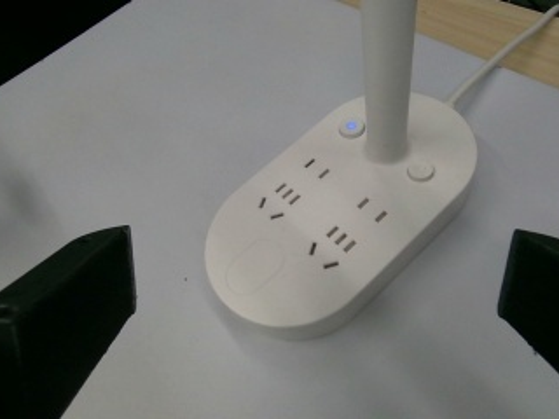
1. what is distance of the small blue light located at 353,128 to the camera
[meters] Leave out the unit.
0.237
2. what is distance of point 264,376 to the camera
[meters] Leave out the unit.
0.206
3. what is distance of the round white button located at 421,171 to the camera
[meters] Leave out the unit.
0.211
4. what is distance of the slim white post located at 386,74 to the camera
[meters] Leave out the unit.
0.169
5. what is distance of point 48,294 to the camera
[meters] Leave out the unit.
0.062
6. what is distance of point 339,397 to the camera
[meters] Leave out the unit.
0.192
